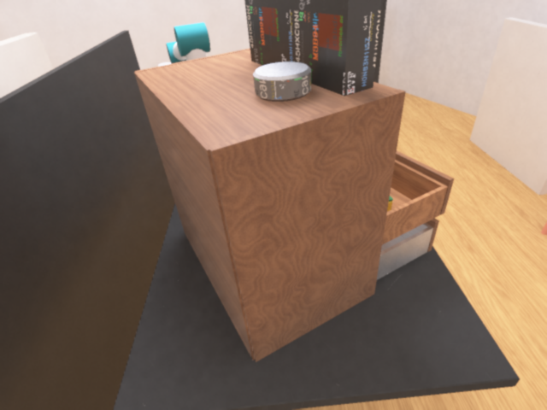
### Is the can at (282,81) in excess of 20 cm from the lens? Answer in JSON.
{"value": true}

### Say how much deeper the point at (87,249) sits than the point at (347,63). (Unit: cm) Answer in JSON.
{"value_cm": 39.4}

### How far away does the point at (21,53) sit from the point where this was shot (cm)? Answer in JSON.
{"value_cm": 146.6}

